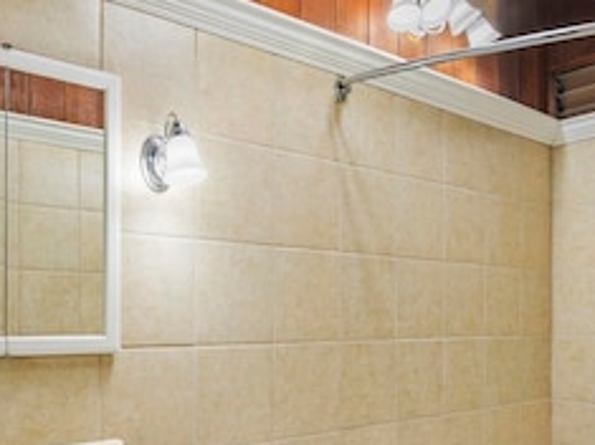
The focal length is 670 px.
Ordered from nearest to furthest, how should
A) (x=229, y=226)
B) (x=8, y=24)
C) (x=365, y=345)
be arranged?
(x=8, y=24)
(x=229, y=226)
(x=365, y=345)

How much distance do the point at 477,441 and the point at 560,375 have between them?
0.66 metres

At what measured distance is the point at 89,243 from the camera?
1.57m

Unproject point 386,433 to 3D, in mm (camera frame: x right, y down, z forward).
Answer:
(292, 740, 2303)

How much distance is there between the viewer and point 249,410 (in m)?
1.88

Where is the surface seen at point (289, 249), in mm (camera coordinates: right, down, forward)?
(-39, 91, 2061)

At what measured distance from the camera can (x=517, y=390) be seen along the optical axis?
2.94 metres

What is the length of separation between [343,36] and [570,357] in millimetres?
1803

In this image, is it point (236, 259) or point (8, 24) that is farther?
point (236, 259)

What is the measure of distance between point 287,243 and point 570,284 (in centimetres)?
167

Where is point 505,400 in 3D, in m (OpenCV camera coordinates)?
(0.83, 0.76, 2.86)

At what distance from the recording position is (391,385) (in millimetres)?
2346

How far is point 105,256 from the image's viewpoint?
5.21 ft

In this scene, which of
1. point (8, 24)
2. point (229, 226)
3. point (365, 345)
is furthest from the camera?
point (365, 345)

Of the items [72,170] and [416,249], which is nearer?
[72,170]

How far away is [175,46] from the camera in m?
1.83

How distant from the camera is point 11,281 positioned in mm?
1425

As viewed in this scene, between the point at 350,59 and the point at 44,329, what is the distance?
1.36m

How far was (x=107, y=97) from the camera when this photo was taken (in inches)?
64.7

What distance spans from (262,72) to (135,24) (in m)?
0.44

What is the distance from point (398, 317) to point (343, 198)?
1.59 feet

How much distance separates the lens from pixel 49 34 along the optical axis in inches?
61.7

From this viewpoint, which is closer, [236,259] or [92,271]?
[92,271]
